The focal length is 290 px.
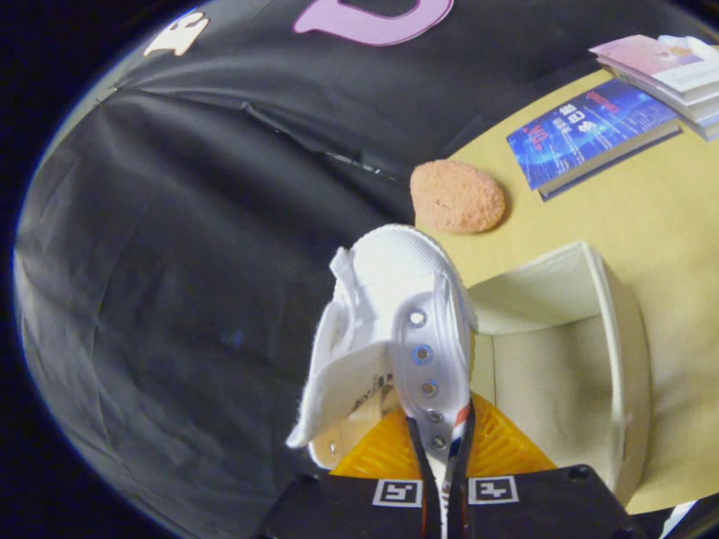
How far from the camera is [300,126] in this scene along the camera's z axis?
72.1 cm

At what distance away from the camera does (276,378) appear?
0.536 metres

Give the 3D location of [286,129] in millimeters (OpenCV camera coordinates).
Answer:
(-241, -456, 728)

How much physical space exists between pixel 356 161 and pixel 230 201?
15.30 inches

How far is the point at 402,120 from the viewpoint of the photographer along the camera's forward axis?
0.671 meters

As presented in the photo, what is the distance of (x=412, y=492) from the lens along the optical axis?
5.6 centimetres

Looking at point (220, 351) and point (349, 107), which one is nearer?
point (220, 351)

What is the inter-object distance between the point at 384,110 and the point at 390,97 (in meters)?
0.043

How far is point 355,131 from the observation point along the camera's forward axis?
722 millimetres

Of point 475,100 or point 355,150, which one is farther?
point 355,150

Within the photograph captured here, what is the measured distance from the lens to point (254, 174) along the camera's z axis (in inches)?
26.96

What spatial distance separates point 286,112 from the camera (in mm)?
685

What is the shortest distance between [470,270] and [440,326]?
1.210ft

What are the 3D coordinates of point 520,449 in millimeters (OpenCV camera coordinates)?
(53, 76, 72)

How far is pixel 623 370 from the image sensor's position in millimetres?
93

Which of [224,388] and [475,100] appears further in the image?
[475,100]

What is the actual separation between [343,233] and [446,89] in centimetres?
50.5
